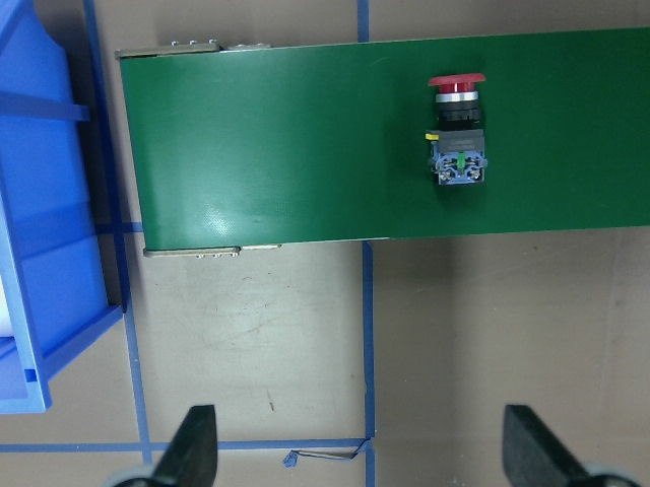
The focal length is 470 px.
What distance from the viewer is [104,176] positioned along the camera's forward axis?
0.443m

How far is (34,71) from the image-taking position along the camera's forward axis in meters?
0.361

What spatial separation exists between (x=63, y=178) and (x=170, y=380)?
0.225 meters

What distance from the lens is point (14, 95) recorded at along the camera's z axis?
0.328 m

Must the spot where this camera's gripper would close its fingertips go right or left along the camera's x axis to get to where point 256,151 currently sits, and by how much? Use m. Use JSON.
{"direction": "left", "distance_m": 0.068}

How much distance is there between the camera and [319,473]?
1.665ft

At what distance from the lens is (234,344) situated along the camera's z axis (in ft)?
1.567

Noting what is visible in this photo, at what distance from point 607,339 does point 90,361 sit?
52.4 centimetres

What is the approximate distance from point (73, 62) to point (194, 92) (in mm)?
148

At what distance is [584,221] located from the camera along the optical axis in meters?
0.375

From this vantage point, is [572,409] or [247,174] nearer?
[247,174]

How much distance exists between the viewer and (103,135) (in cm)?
43.5

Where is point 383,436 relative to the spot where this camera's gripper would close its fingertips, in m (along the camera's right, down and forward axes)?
(0.046, 0.145, 0.337)

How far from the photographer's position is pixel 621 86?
353 mm

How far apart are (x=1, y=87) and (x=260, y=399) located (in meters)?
0.353

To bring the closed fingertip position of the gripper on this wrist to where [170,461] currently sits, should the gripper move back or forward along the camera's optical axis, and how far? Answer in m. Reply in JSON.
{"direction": "back", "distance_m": 0.048}

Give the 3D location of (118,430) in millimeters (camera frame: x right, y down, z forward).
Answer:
(-223, 197, 500)

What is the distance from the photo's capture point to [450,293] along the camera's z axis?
0.462 m

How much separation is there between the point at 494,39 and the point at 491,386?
1.080 feet

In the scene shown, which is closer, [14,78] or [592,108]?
[14,78]

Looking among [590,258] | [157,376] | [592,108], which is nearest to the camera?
[592,108]

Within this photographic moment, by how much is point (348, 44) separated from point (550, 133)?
0.169 metres

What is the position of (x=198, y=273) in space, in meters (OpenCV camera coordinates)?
(-0.127, 0.027, 0.462)

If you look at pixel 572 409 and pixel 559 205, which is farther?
pixel 572 409

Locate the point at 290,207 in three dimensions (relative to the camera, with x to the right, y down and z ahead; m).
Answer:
(-0.029, -0.030, 0.377)

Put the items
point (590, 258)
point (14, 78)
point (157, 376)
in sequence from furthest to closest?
point (157, 376) > point (590, 258) > point (14, 78)

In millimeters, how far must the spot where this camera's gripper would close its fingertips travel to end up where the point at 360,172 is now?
240
